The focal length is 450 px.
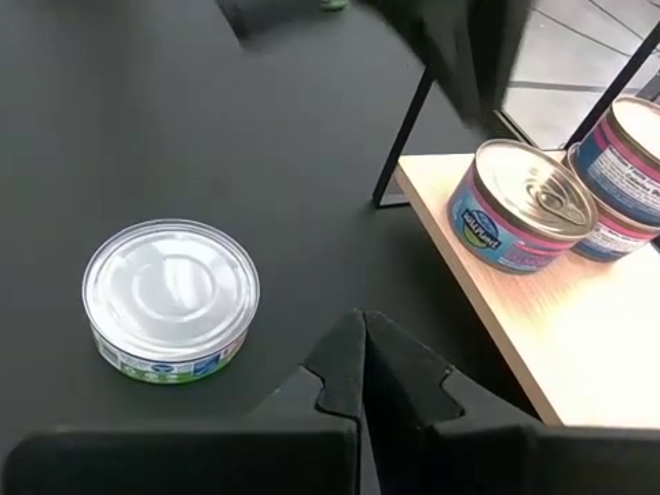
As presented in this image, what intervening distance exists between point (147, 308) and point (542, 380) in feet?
0.688

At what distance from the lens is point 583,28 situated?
3312 millimetres

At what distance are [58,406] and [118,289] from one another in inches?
2.34

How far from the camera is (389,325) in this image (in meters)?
0.094

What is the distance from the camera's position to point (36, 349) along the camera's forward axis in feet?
0.711

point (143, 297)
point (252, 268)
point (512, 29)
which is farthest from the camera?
point (252, 268)

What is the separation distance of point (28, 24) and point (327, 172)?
0.284m

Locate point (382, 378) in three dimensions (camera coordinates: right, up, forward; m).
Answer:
(0.009, -0.024, 0.080)

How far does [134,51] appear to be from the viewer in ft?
1.287

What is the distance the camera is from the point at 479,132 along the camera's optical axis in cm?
48.1

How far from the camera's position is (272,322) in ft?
0.871

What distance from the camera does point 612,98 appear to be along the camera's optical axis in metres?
0.379

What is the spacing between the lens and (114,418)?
0.684 feet

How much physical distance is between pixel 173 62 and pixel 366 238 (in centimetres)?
24.1

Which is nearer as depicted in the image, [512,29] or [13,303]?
[512,29]

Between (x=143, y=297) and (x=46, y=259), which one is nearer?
(x=143, y=297)

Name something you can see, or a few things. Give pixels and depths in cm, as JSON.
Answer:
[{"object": "silver-lid tin", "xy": [172, 300], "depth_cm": 21.8}]

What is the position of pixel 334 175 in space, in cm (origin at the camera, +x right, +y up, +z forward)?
(0.4, 5.9, 36.7)
